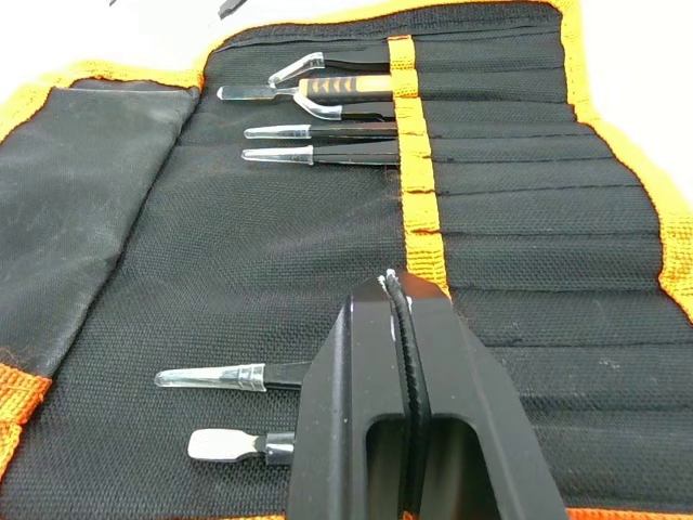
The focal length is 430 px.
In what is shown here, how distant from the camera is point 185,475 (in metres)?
0.087

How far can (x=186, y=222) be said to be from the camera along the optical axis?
5.11 inches

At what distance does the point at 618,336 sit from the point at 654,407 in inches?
0.67

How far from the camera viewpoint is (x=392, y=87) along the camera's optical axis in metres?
0.167

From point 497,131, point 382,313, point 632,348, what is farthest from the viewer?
point 497,131

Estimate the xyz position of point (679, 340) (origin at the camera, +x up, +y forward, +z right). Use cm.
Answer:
(-1.9, 9.7, 7.7)

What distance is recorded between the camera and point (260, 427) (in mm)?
92

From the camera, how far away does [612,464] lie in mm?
81

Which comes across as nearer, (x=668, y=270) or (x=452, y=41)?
(x=668, y=270)

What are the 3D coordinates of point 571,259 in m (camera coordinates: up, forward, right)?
(0.000, 0.112, 0.060)

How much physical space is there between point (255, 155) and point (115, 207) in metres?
0.048

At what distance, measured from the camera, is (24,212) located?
135mm

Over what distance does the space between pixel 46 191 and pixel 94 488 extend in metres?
0.103

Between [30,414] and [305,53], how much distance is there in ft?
0.544

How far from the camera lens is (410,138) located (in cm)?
14.4

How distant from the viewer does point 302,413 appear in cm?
6.0

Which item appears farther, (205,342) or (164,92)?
(164,92)

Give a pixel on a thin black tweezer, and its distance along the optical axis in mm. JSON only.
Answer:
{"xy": [403, 337], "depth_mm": 70}
